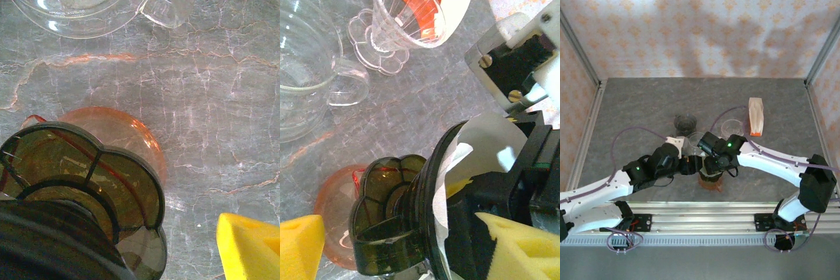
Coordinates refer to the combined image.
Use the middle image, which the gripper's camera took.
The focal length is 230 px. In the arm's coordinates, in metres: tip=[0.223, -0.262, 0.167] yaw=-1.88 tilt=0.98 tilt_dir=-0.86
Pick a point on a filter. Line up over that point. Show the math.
Filter: at (484, 137)
Where the gripper would land: (295, 222)
Error right in the picture ≈ 0.054 m
Error up in the picture ≈ 0.047 m
Picture right, in the arm's axes = (cos(yaw), sin(yaw)) = (cos(-1.88), sin(-1.88)) = (-0.304, -0.953)
Picture up, in the arm's axes = (-sin(yaw), cos(yaw)) = (0.953, -0.304)
Move = error right · picture right + error up · picture up = 0.054 · (-0.304, -0.953) + 0.047 · (0.953, -0.304) = (0.028, -0.066) m
New position = tip + move = (0.223, -0.262) + (0.028, -0.066) = (0.251, -0.328) m
Distance to move = √(0.028² + (-0.066)²) = 0.072 m
Lined up already (within 0.02 m)? 0.072 ≥ 0.02, so no
